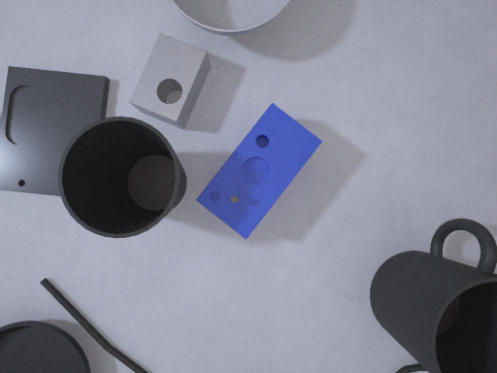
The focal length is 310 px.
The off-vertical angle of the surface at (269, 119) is 90 deg.
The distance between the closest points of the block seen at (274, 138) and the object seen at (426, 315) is 12.5 cm.
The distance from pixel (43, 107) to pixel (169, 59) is 13.8 cm.
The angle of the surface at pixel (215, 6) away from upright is 90 deg.
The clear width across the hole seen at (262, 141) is 1.2 cm.
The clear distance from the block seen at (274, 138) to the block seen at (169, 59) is 6.0 cm.
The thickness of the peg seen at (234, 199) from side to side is 0.6 cm.
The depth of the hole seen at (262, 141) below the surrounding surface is 1.5 cm.
